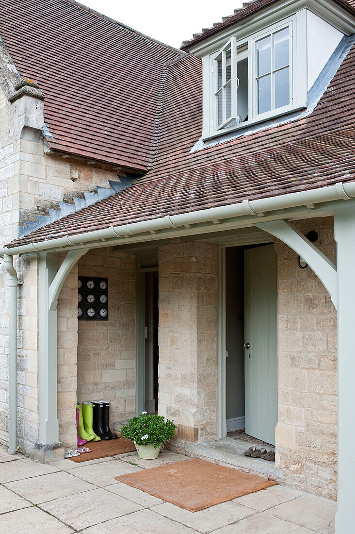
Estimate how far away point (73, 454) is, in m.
6.379
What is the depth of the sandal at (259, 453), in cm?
568.8
